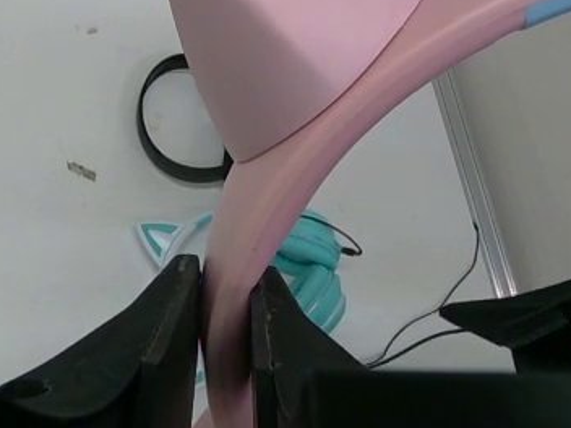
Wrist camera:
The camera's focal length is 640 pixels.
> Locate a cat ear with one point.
274,2
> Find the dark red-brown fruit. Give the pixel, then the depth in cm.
Not visible
